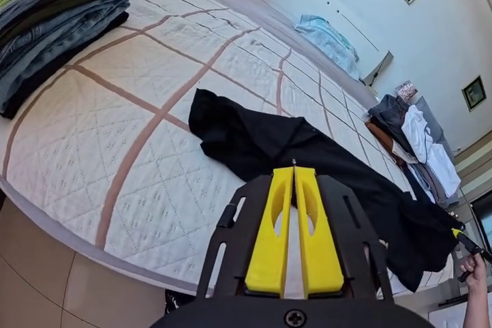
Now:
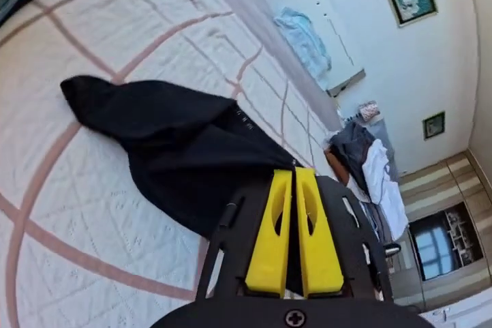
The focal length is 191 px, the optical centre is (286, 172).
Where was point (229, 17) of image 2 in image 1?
[259, 31]
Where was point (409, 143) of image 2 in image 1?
[455, 117]
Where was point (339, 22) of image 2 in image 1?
[353, 14]
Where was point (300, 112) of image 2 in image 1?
[336, 93]
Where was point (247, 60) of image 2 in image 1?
[283, 58]
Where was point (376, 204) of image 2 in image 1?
[423, 163]
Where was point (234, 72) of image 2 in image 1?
[276, 65]
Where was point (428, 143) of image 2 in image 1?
[474, 113]
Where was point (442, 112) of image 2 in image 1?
[478, 77]
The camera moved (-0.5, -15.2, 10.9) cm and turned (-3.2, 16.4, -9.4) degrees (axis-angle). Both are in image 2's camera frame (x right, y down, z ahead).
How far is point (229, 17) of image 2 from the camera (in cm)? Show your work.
Match in image 1: (259, 31)
Lens distortion: too large to triangulate
Depth ≈ 50.7 cm
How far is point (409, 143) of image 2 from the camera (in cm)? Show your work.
Match in image 1: (455, 117)
Lens distortion: too large to triangulate
Depth ≈ 296.9 cm
